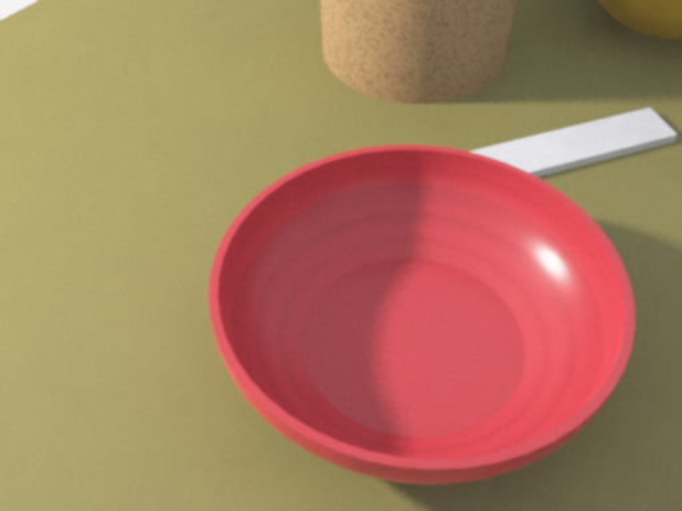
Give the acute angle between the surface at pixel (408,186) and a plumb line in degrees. Approx. 33 degrees
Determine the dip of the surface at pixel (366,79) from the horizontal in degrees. Approx. 88 degrees
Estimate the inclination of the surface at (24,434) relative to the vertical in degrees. Approx. 90 degrees
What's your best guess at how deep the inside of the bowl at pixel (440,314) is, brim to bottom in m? Approx. 0.030 meters
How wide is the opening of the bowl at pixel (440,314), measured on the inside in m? Approx. 0.120 meters
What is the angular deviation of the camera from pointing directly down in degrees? Approx. 43 degrees
